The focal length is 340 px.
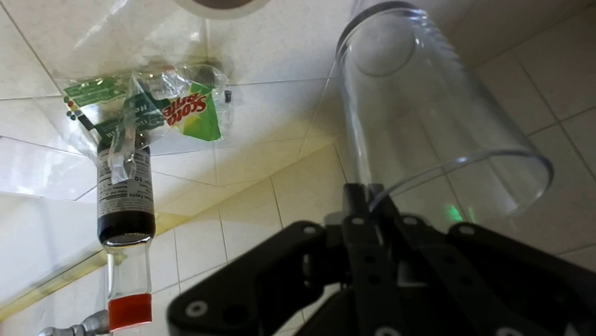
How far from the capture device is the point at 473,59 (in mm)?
359

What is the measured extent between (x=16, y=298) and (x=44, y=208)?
1.838ft

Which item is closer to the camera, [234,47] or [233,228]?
[234,47]

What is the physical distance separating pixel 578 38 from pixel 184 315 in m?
0.412

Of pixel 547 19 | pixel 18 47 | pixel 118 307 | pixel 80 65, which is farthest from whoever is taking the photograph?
pixel 547 19

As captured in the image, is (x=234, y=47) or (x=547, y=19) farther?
(x=547, y=19)

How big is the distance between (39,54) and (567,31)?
1.465 ft

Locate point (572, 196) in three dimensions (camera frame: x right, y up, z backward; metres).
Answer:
(0.239, -0.024, -0.301)

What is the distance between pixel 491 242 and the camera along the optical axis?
11.3 cm

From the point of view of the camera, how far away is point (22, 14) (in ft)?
0.652

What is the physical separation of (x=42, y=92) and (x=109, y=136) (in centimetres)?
5.7

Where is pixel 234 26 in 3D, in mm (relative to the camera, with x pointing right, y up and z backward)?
(-47, 101, -242)

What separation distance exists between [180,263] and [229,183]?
0.181 meters

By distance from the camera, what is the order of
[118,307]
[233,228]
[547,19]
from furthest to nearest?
[233,228]
[547,19]
[118,307]

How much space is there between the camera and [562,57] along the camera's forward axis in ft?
1.078

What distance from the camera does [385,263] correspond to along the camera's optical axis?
96mm

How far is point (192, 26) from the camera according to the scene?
9.20 inches

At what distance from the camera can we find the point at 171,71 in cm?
25.2

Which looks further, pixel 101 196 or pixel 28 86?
pixel 101 196

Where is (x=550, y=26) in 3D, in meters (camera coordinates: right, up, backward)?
(0.247, 0.141, -0.339)

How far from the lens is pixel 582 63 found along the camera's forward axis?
12.54 inches

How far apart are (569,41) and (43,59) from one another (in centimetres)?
44.4

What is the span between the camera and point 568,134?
312 mm
